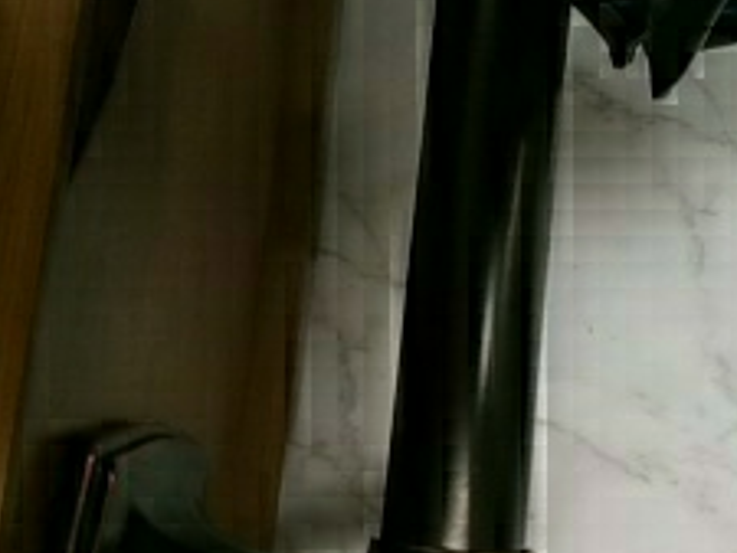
How far does the camera sit from the point at (x=653, y=260)? I'd say 22.5 centimeters.
What's the range from the camera to the point at (x=355, y=489)? I'd say 22.4 centimeters.
Depth to the point at (x=650, y=263), please. About 22.5 centimeters.
Distance from the point at (x=417, y=112) to the point at (x=650, y=263)? About 6.4 centimeters.
